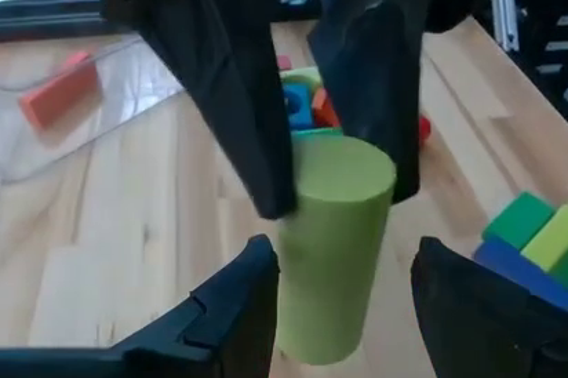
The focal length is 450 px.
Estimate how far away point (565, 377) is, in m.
0.053
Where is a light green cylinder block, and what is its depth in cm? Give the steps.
Position in the image: (332, 249)
Edge pixels: (277, 239), (378, 255)
Size in pixels = sqrt((378 - 277)^2 + (255 - 239)^2) = 102 px
Actual size: about 2.5 cm
Depth = focal length * actual size / size in pixels = 450 * 2.5 / 102 = 11.0 cm
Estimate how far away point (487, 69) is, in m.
0.525
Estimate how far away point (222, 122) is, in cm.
10.9
